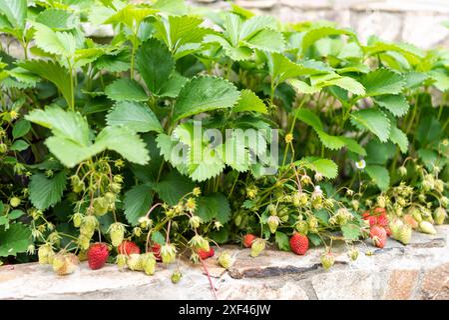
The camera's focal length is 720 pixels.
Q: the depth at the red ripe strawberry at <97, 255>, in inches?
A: The depth of the red ripe strawberry at <97, 255> is 38.6 in.
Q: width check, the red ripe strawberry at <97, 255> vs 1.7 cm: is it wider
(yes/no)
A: yes
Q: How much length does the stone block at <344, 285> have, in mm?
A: Based on the photo, the length of the stone block at <344, 285> is estimated at 90 mm.
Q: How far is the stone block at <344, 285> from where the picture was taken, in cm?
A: The estimated depth of the stone block at <344, 285> from the camera is 105.4 cm.
